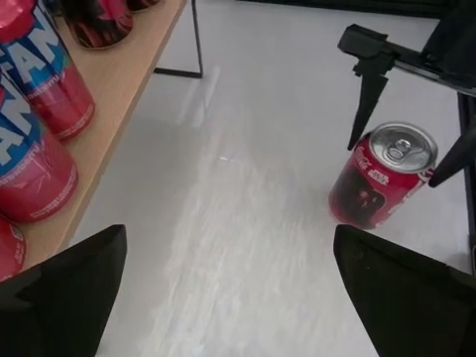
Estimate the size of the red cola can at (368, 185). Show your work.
Physical size ≈ 12.5 cm
Opposite edges: (337, 217), (423, 131)
Size in the image = √((423 − 337)² + (217 − 131)²) = 122 px
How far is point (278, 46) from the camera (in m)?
0.524
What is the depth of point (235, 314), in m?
0.333
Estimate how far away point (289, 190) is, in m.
0.396
